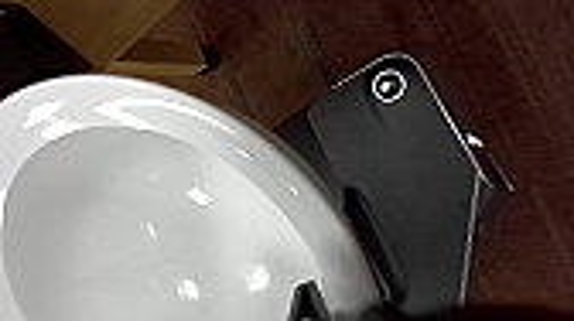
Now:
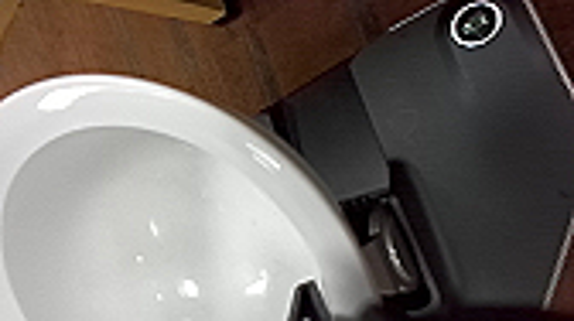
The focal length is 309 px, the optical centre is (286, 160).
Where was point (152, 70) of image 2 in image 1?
hidden
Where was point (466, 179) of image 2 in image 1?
[397, 199]
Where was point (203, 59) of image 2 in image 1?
hidden
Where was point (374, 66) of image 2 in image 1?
[323, 117]
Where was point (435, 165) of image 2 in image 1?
[375, 190]
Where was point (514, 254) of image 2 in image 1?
[436, 253]
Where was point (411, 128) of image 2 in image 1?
[355, 162]
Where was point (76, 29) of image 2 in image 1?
hidden
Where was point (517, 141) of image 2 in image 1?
[428, 169]
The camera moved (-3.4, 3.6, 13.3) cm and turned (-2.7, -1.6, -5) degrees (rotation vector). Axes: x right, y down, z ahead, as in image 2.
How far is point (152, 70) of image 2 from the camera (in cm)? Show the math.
Same point in image 1: hidden, so can't triangulate
Depth by eye ≈ 120.8 cm
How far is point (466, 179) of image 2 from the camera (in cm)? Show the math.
Same point in image 1: (397, 199)
Lens distortion: small
Without the rotation = (397, 199) rotated by (2.7, 1.6, 5) degrees = (403, 195)
Shift in x = 403 − 466 = -63 px
Pixels from centre = 403 − 286 = 117 px
Depth = (focal length × move right − pixels from centre × move ahead) / shift = (309 × (-3.4) − 117 × 13.3) / (-63) = (-1050.6 − 1556.1) / (-63) = -2606.7 / (-63) = 41.4 cm
